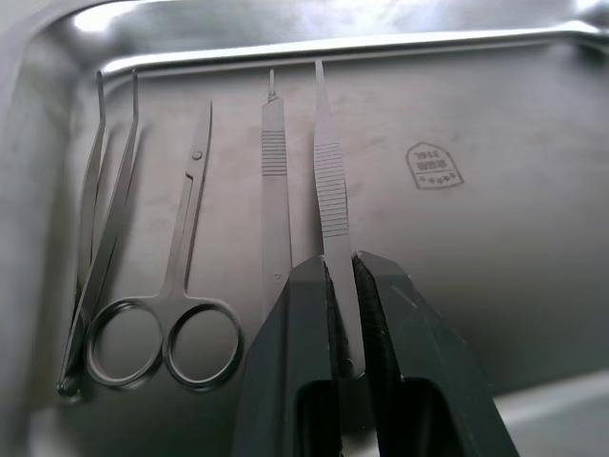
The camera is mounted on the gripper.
> How far is pixel (x=14, y=163) from where the picture was taken, in centimeters? Reply in plain English.
10.8 centimeters from the camera.
> How far is the scalpel handle seen at (x=276, y=201) from where the picture was taken, in centimeters? Reply in plain English.
11.8 centimeters from the camera.
> How far is pixel (x=446, y=35) from where the picture was taken, in centimeters? Reply in plain English.
17.0 centimeters from the camera.
> How far is pixel (x=230, y=220) from where the picture was taken, in centimeters? Reply in plain English.
11.5 centimeters from the camera.
> How far is pixel (x=90, y=59) from where the picture was taken, in centimeters? Reply in plain English.
14.6 centimeters from the camera.
> How far is pixel (x=147, y=122) from where the picture was taken, in centimeters? Reply in plain English.
13.8 centimeters from the camera.
